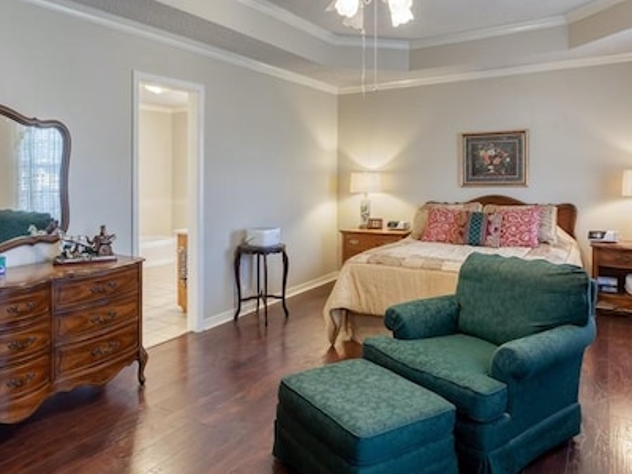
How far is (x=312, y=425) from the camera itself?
7.06 feet

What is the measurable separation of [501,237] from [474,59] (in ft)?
6.37

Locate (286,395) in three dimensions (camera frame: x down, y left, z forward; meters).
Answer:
(0.74, 0.14, 2.36)

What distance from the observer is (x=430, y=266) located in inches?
157

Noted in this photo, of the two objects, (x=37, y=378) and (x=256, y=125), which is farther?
(x=256, y=125)

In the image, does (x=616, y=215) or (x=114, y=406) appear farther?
(x=616, y=215)

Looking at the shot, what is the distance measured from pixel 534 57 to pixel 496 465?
4.34 m

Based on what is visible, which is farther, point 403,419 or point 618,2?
point 618,2

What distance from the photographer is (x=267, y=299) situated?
5.50 metres

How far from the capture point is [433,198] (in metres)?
6.16

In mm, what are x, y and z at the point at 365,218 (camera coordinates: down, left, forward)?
(-240, -631, 6463)

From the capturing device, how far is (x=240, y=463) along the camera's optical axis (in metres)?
2.48

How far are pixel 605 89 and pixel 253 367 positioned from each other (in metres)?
4.49

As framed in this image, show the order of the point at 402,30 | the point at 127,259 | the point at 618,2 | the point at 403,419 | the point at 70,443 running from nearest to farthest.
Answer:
the point at 403,419 < the point at 70,443 < the point at 127,259 < the point at 618,2 < the point at 402,30

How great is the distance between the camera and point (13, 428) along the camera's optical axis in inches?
108

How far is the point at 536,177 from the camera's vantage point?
5.60 m

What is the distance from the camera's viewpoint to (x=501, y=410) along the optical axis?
2.26 m

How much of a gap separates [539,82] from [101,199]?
15.2ft

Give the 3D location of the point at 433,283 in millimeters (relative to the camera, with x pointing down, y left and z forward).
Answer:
(354, -898, 3891)

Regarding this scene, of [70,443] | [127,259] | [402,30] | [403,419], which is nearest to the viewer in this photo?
[403,419]

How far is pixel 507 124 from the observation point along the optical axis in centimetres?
570

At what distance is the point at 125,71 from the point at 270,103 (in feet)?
6.19

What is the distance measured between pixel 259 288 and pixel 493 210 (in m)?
2.62
